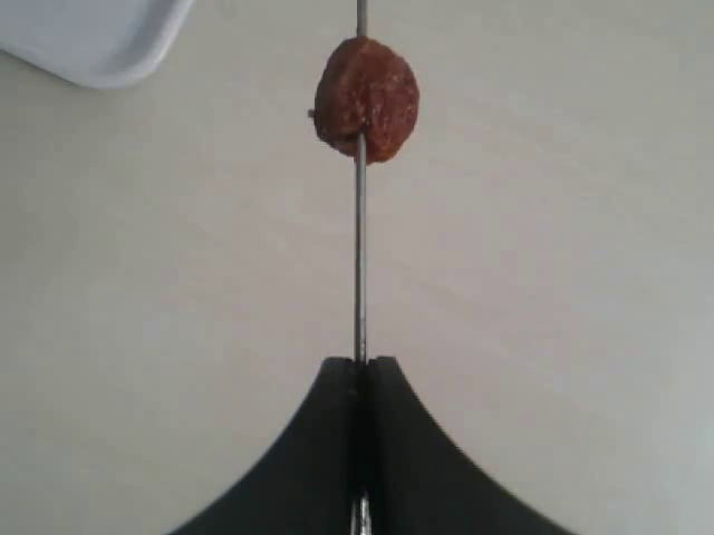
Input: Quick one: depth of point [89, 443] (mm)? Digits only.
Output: 254
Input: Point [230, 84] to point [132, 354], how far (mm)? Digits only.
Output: 133
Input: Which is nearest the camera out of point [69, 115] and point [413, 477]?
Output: point [413, 477]
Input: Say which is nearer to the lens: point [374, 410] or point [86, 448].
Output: point [374, 410]
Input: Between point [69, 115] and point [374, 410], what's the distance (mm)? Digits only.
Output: 230
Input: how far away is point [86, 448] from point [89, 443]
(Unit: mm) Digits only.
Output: 3
